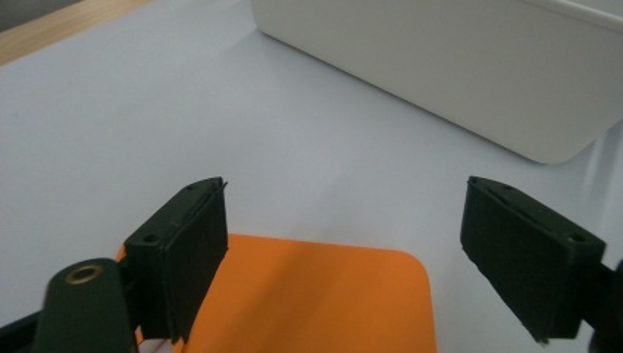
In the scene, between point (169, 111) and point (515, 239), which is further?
point (169, 111)

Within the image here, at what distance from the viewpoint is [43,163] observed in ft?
0.65

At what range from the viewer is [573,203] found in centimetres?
19.1

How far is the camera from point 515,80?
0.569 feet

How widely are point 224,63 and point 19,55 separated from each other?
0.20 m

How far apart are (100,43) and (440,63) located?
0.900 ft

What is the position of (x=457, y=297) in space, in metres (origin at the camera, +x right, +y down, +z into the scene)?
(0.073, 0.061, 0.159)

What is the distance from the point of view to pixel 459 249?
17.4 centimetres

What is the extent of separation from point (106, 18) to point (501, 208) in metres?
0.40

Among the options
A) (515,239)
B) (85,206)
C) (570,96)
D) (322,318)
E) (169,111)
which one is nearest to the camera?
(515,239)

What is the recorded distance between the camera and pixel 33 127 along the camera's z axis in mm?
215

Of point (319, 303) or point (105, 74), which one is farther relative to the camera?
point (105, 74)

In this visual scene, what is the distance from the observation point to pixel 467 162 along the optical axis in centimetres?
20.8

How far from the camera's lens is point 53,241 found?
170mm

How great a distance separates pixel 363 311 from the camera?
0.470 feet

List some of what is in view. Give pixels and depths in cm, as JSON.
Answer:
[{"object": "bin", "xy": [454, 66], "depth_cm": 19.1}, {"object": "case", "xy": [316, 293], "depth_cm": 14.7}]

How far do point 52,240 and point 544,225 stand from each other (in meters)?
0.22

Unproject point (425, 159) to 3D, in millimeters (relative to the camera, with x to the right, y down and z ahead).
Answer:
(74, -11, 208)
